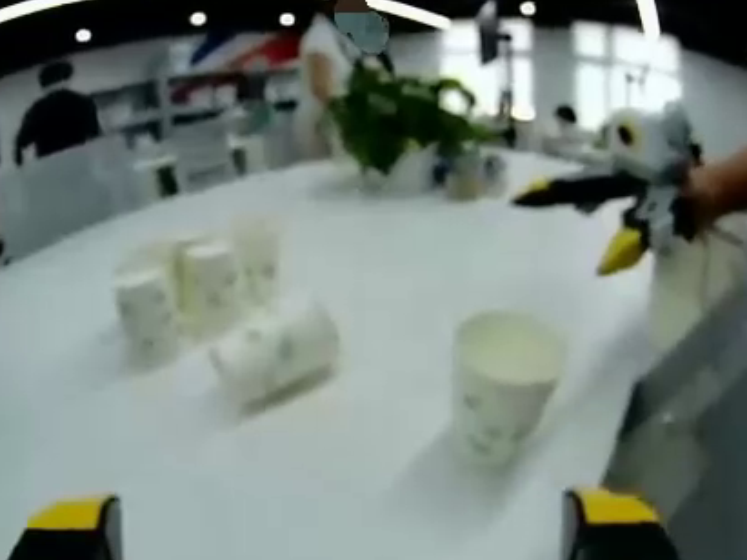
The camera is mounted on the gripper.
Suppose you list the objects from nearest to farthest relative to the camera. Is the paper cup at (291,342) listed earlier than the leafy green plant? yes
If the items were listed from top to bottom as they appear in the image, would the leafy green plant come after the paper cup? no
